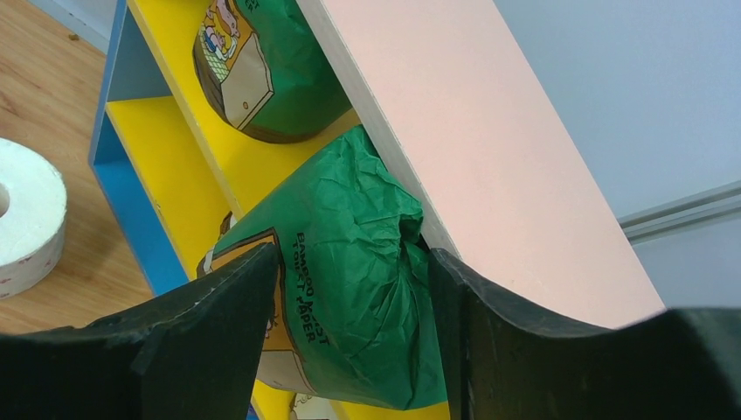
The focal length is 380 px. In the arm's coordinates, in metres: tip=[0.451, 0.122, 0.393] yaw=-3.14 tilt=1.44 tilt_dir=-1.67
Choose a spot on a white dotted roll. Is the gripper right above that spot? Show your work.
White dotted roll: pixel (31, 184)
Spot straight below the gripper: (351, 253)
Offset right in the image ≈ -0.144 m
Offset up in the image ≈ 0.110 m
Image right, in the arm's axes = (cos(yaw), sin(yaw)) = (cos(-3.14), sin(-3.14)) = (-1.000, -0.002)
Image up, in the arm's axes = (-sin(yaw), cos(yaw)) = (0.002, -1.000)
Move = offset right · image right + offset up · image up = -0.144 · (-1.000, -0.002) + 0.110 · (0.002, -1.000) = (0.144, -0.110) m
New position = tip + move = (0.451, 0.122) + (0.144, -0.110) = (0.595, 0.012) m
Length of the move = √(0.144² + (-0.110)²) = 0.181 m
Lined up (within 0.02 m)? 0.181 ≥ 0.02, so no
